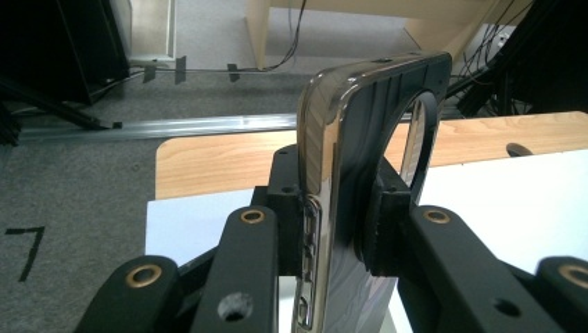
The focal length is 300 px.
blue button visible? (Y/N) N
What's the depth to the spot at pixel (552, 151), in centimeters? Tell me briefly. The camera is separated from the spot at pixel (552, 151) by 50.8 cm.
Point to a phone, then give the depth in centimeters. (347, 208), 7.9 cm
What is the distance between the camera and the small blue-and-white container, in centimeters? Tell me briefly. There isn't a small blue-and-white container in this view.
